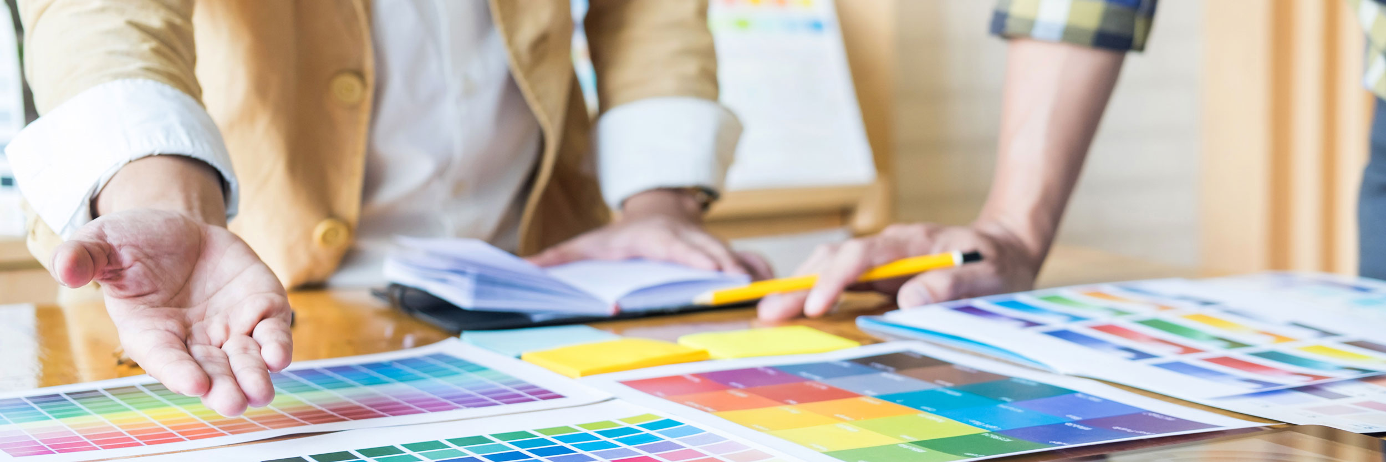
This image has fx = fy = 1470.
**hey which is further back, the yellow sticky note at <613, 357> or the white shirt cuff at <664, 146>**
the white shirt cuff

**What is the longest measurement of the yellow pencil at <810, 279>? No need to be exact. Don't use digits.**
eighteen centimetres

**How far away from the viewer does the yellow pencil at <810, 279> sit? No need to be exact. Don't use digits.**
ninety-one centimetres

**If I drew a straight line from the yellow sticky note at <613, 357> to the yellow pencil at <810, 279>, how long would it be? No need to be exact. Don't use digits.**
twenty centimetres

